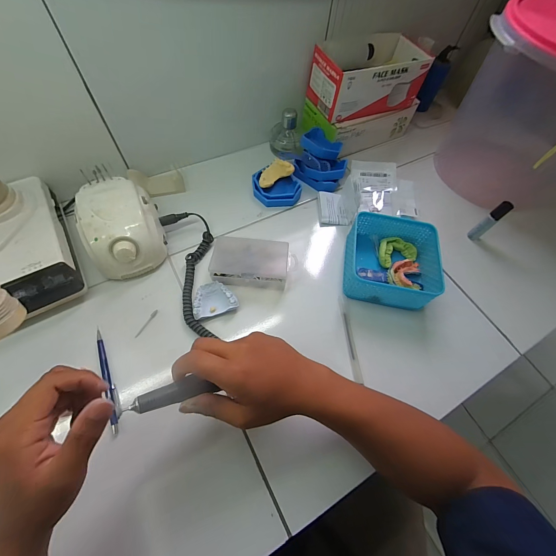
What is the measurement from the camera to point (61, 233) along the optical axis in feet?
1.293

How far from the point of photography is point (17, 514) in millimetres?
198

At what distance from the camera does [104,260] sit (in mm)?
388

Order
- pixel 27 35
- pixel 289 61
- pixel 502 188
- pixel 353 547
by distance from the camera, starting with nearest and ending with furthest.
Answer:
1. pixel 27 35
2. pixel 353 547
3. pixel 289 61
4. pixel 502 188

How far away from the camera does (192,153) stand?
24.77 inches

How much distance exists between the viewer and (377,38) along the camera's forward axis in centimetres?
53.1

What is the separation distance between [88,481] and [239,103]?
671mm

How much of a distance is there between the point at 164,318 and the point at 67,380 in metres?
0.180

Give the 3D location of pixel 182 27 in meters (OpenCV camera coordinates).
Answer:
(-0.172, -0.450, 0.483)

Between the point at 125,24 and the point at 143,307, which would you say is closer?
the point at 143,307

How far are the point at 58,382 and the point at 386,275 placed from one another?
42.0 centimetres

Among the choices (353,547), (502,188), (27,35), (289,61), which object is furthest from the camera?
(502,188)

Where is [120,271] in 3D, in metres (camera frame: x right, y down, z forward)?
(-0.231, -0.010, 0.402)

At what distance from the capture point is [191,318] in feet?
1.297

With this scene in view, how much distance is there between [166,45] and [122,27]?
0.233 ft

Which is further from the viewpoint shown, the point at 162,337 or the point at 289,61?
the point at 289,61

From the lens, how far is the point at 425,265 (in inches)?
16.99

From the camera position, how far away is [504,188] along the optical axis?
606mm

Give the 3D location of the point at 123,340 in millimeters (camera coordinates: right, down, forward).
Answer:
(-217, 87, 384)

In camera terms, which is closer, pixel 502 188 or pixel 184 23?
pixel 184 23

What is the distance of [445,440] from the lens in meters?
0.293

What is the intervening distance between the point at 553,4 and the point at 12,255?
2.919 ft

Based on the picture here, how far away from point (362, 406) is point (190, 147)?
0.620 metres
